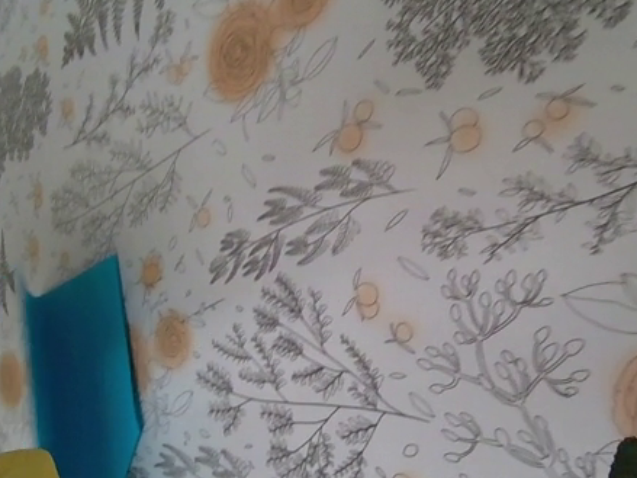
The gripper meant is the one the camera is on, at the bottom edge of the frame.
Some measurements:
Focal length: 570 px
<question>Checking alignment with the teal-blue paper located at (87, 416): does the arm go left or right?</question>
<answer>Left, judging by the image.</answer>
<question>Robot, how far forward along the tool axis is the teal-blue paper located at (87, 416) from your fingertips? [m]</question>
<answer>About 0.183 meters along the axis.</answer>
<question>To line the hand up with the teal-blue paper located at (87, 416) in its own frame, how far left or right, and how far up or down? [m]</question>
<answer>It's 0.139 meters left and 0.147 meters down in the gripper's frame.</answer>
